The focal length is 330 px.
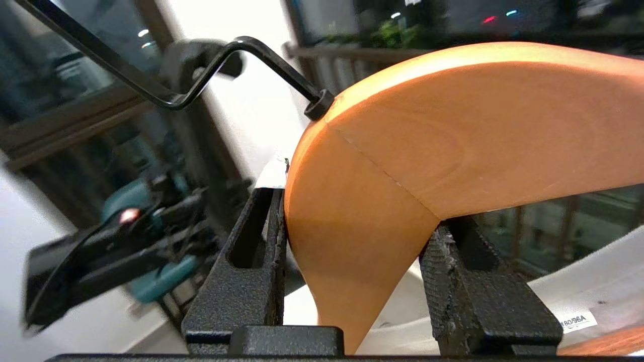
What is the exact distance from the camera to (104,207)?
1.414 meters

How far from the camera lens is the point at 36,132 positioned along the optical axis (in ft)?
4.035

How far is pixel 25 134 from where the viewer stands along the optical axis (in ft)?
4.009

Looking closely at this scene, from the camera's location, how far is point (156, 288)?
3.898ft

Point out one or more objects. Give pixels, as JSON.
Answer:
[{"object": "orange wooden hanger", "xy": [452, 136]}, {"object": "black wire hook", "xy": [209, 72]}]
